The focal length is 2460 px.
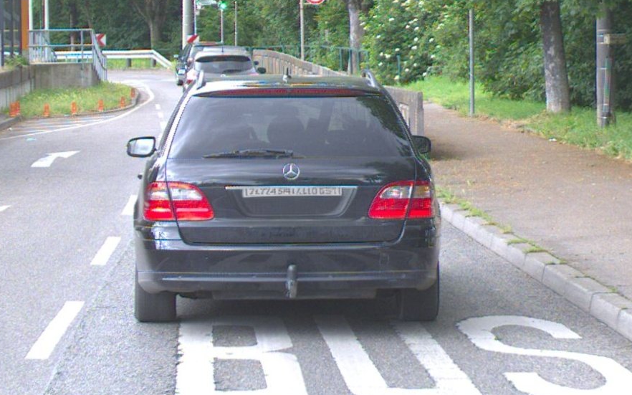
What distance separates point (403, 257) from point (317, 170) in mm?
651

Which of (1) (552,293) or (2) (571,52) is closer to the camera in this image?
(1) (552,293)

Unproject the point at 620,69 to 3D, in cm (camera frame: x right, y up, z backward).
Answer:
(546, 227, -4382)

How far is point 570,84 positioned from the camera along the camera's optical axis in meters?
41.9

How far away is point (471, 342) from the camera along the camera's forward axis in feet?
46.0

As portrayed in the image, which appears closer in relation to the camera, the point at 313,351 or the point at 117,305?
the point at 313,351

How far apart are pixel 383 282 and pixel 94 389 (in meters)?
1.99

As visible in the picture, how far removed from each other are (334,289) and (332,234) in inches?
11.5

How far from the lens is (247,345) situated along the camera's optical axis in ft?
44.7

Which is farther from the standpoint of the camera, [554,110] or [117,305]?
[554,110]

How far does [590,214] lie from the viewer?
21.9 m

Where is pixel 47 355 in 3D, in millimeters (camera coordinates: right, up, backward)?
(-1431, -836, -13172)

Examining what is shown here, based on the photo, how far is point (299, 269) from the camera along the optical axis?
514 inches

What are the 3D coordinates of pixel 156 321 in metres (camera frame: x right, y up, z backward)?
(-0.90, -0.70, -13.95)

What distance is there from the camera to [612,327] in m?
14.5

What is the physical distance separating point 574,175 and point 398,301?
48.6 ft

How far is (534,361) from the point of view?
13.0 metres

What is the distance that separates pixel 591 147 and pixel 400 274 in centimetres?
2090

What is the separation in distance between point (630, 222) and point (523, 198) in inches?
150

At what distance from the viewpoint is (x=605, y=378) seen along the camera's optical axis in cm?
1223

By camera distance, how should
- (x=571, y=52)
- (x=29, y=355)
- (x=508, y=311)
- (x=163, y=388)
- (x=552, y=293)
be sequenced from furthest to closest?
(x=571, y=52) > (x=552, y=293) > (x=508, y=311) > (x=29, y=355) > (x=163, y=388)

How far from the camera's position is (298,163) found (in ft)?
43.0

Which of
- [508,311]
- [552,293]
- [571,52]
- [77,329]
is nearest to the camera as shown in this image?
[77,329]
